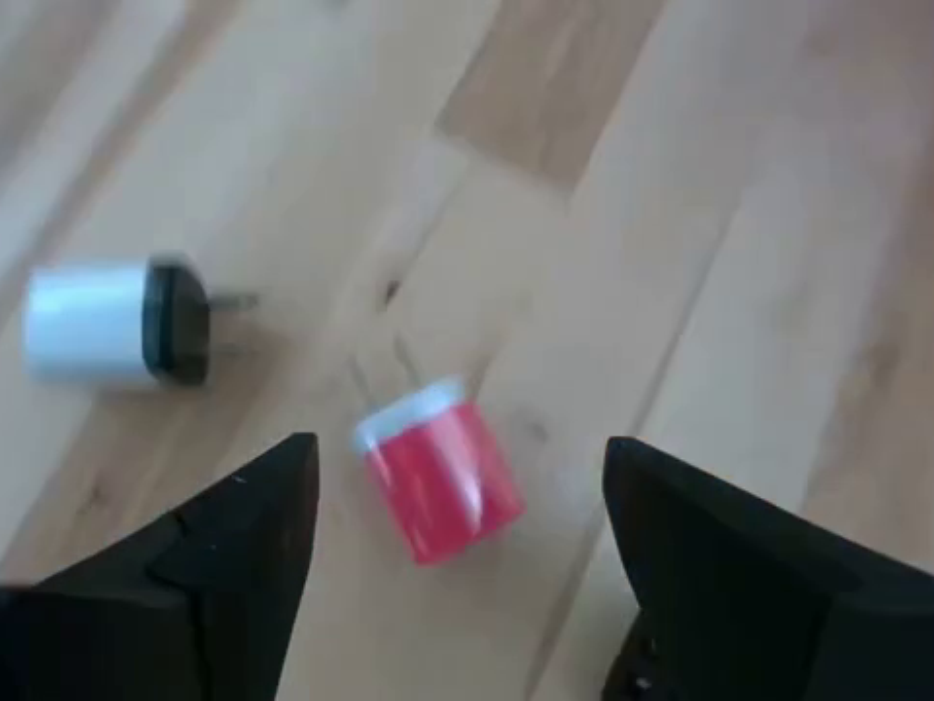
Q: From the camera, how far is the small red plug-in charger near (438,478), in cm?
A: 13.6
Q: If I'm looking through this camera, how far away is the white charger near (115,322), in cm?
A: 14.5
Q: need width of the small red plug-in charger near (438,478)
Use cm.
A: 2.7
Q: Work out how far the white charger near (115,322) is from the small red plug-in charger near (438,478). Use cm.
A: 8.2
